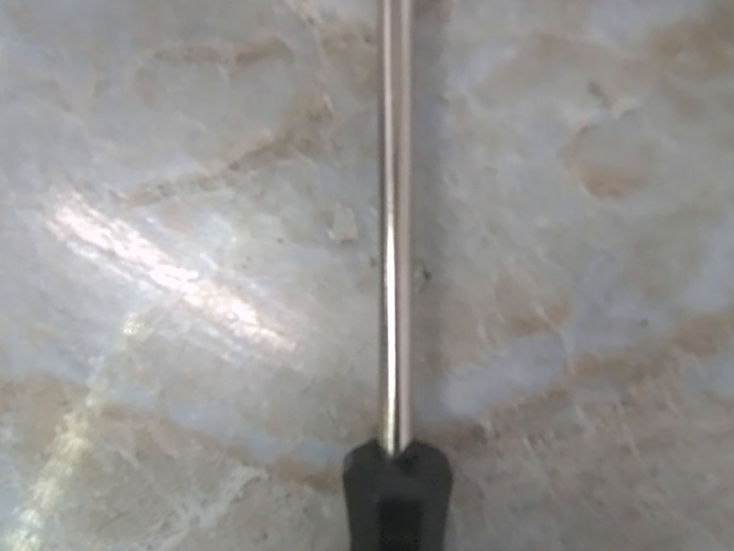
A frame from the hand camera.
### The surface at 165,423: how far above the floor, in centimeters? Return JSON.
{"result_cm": 0.0}

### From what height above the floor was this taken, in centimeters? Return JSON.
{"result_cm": 8.5}

